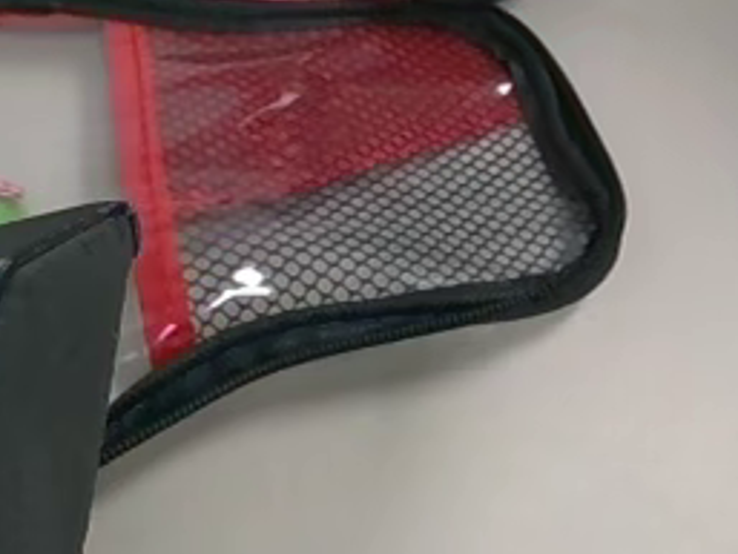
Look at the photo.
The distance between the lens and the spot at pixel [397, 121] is 30 cm.
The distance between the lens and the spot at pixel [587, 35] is 32 cm.
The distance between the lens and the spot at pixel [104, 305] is 10 cm.
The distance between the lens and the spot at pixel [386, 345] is 26 cm.
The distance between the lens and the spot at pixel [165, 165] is 29 cm.
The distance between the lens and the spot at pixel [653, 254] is 28 cm.
